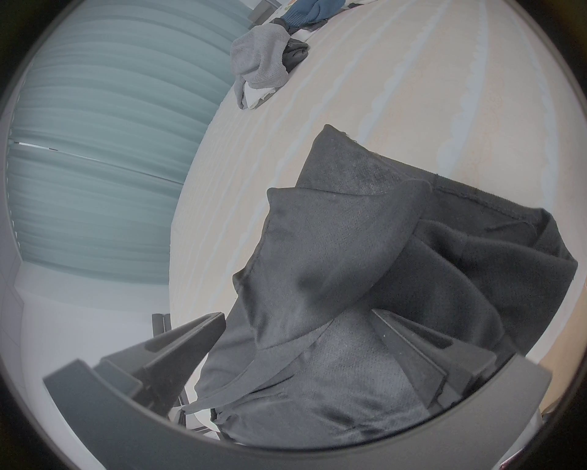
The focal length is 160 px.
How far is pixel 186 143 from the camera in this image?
3.469 ft

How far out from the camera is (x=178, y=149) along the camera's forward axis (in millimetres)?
1053

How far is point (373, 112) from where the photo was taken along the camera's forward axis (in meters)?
0.114

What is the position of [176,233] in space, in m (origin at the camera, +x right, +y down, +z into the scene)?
(-0.733, -0.013, 0.854)

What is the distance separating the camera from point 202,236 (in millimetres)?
389

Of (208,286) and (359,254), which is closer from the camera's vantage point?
(359,254)

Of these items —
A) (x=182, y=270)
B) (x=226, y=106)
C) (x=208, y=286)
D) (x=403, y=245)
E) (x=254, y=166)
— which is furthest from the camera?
(x=226, y=106)

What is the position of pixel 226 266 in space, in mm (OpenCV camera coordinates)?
(-116, 54, 259)

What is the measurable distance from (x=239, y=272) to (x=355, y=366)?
0.170 m

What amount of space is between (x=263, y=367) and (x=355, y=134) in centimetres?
26.0

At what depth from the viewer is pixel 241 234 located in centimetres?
23.4

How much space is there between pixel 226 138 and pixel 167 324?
2.321 m

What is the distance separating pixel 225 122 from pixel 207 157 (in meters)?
0.169

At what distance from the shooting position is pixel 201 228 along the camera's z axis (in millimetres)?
414

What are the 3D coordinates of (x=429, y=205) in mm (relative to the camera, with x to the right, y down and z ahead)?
(84, -18, 77)

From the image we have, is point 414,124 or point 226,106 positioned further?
point 226,106

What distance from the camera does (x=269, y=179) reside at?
204 millimetres

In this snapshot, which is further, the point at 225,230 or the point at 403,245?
the point at 225,230

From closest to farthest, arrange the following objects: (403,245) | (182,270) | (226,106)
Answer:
1. (403,245)
2. (182,270)
3. (226,106)

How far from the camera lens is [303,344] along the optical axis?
0.119 meters

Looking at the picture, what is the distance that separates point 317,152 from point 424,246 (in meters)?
0.119

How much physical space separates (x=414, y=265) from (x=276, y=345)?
141 mm

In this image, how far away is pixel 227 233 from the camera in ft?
0.894
